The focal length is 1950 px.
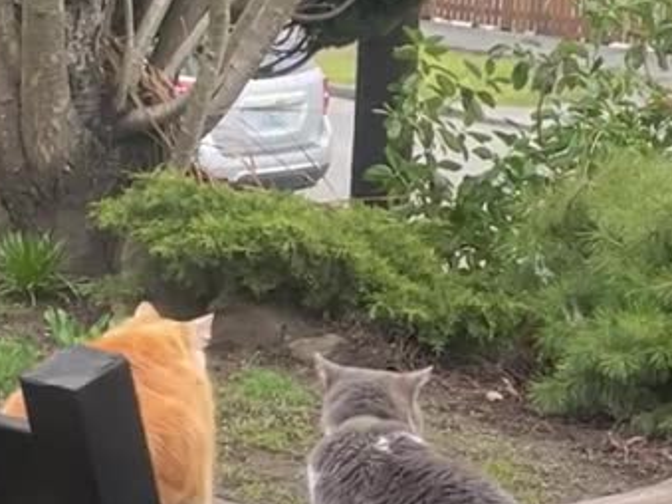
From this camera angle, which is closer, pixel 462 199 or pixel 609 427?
pixel 609 427

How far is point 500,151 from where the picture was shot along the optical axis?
7947 millimetres

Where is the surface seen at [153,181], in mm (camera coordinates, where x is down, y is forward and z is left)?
(-245, 6776, 634)

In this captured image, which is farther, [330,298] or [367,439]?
[330,298]

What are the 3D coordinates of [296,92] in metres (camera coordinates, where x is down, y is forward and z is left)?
(-1.09, 13.34, 0.27)

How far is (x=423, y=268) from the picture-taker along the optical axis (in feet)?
21.8

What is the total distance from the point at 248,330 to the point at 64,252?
130 cm

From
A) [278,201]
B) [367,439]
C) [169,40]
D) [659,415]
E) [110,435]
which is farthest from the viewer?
[169,40]

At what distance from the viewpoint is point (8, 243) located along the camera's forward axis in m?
7.38

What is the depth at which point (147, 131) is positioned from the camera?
7.87 meters

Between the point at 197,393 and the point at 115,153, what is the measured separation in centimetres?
365

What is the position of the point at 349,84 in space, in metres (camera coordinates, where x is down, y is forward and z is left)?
(-2.02, 23.51, -0.17)

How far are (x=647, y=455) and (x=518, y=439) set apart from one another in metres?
0.40

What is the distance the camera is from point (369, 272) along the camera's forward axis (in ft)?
21.2

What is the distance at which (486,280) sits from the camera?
6.81 metres

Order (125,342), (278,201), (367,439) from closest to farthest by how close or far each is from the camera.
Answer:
(367,439) < (125,342) < (278,201)

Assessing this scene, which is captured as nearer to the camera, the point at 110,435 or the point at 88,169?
the point at 110,435

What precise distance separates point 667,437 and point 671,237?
60cm

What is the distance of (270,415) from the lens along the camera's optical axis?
576 centimetres

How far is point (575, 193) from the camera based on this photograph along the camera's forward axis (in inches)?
247

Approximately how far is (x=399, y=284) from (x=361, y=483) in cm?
302

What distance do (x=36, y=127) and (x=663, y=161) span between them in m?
2.52

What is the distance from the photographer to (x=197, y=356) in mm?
4504
